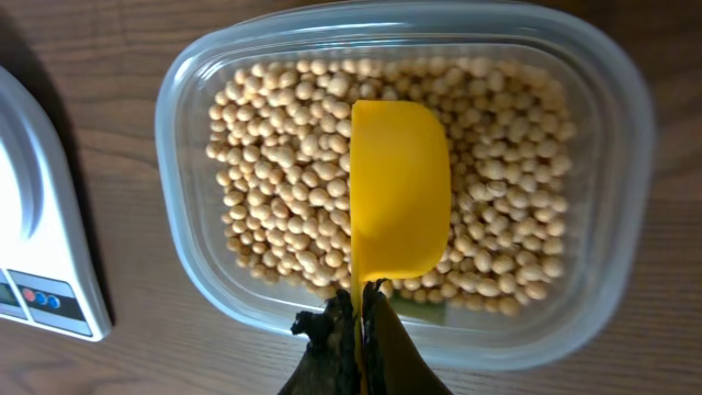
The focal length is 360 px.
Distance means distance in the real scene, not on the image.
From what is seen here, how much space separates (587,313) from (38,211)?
31.5 cm

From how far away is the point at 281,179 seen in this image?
14.8 centimetres

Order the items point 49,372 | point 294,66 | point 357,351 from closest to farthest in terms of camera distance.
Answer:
point 357,351
point 294,66
point 49,372

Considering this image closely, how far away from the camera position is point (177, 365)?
0.935 feet

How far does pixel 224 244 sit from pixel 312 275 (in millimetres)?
42

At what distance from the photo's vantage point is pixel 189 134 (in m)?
0.140

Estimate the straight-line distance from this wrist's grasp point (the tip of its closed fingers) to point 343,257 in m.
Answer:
0.054

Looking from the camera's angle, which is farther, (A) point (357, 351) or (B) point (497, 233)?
(B) point (497, 233)

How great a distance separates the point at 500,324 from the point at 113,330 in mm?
310

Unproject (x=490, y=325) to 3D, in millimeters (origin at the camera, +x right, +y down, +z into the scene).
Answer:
(52, 47, 128)

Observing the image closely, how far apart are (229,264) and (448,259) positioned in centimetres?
9.3

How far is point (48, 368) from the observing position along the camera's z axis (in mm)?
342

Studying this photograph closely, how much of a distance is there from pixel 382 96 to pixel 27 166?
238 millimetres

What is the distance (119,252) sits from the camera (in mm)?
266

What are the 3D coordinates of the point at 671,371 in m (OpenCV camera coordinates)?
(0.161, 0.087, 0.175)

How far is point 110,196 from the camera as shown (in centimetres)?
25.2

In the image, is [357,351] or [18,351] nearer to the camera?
[357,351]

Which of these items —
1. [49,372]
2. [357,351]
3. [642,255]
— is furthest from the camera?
[49,372]

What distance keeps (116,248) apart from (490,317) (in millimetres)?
263

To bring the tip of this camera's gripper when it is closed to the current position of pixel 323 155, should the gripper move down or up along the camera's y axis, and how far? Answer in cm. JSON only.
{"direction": "up", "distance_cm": 5.1}

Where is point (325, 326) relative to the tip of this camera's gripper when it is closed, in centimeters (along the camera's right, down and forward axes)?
(-0.5, -0.5, -1.5)

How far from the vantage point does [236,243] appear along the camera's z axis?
0.158 metres

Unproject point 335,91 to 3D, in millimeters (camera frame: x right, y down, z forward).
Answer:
(-5, -38, 130)

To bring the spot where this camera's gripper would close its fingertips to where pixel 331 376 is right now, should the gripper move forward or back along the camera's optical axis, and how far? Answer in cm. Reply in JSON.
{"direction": "back", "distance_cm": 3.3}

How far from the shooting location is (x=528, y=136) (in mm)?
123

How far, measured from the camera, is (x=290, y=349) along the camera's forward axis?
24.5cm

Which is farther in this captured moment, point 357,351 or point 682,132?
point 682,132
